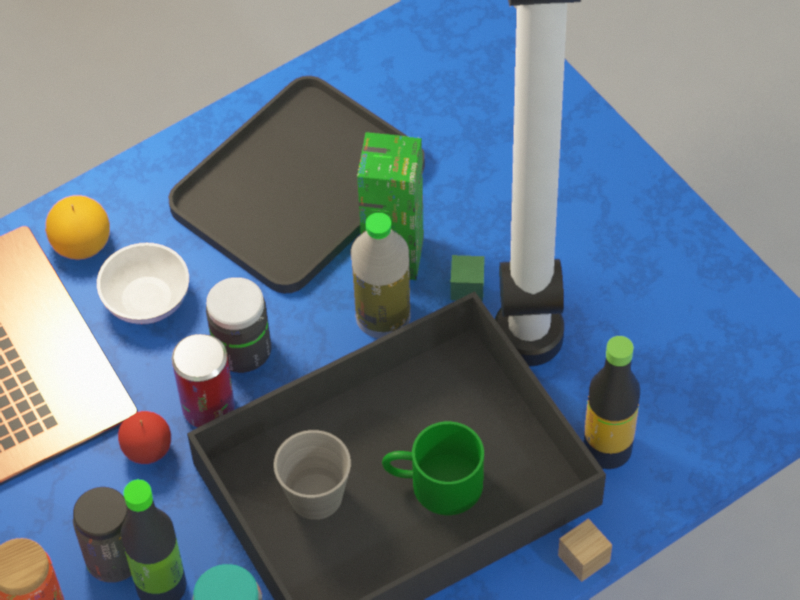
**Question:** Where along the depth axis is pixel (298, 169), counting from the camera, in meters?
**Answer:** about 2.84 m

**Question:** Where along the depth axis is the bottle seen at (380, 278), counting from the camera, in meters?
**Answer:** about 2.58 m

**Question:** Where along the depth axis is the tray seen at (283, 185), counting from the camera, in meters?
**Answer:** about 2.83 m

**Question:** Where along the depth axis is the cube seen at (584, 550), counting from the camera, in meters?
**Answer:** about 2.48 m

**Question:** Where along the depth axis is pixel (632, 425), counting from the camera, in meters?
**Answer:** about 2.52 m

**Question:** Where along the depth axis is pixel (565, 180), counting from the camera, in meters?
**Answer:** about 2.83 m

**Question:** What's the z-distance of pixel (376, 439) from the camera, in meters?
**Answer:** about 2.61 m

